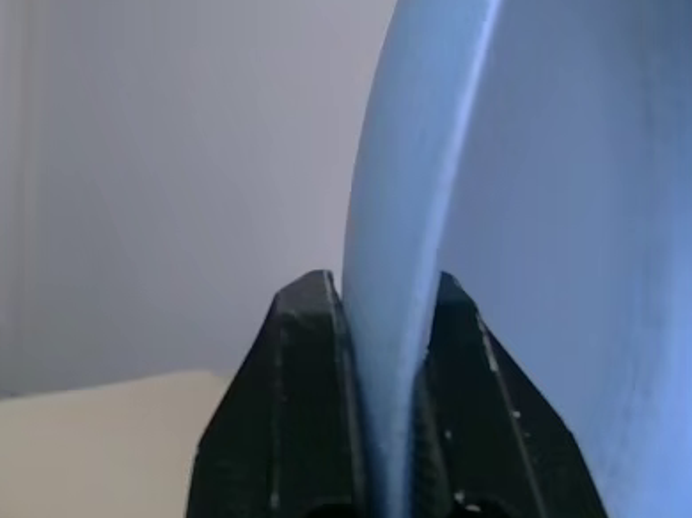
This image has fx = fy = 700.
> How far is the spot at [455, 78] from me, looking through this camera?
6.6 centimetres.
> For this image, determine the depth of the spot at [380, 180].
7.2 centimetres.
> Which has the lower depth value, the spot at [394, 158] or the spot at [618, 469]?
The spot at [394, 158].
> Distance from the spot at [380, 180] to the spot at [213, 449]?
3.1 centimetres.
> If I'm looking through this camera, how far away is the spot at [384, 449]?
6.7 centimetres.
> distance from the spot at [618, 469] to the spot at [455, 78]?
15.3 centimetres.
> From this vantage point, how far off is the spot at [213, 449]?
6.2 centimetres.
